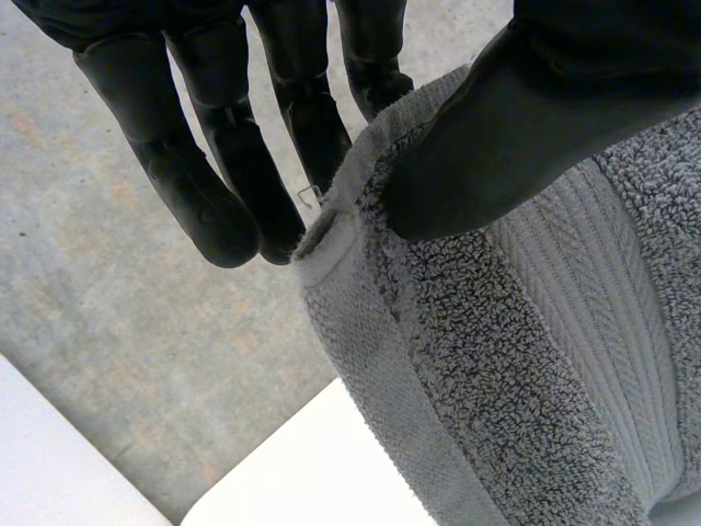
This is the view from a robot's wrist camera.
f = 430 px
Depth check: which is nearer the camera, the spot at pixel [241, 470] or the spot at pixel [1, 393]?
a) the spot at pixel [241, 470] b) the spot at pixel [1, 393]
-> b
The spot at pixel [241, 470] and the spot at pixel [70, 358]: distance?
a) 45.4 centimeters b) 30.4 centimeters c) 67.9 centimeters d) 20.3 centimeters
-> b
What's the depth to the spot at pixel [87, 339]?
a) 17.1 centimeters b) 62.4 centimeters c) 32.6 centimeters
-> b
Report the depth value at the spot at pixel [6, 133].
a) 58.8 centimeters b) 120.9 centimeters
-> a
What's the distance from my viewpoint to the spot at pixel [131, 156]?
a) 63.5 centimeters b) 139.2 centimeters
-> a
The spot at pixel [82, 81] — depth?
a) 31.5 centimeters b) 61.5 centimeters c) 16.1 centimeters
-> b
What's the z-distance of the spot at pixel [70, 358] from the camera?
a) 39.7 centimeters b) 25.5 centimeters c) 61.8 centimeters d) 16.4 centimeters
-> c
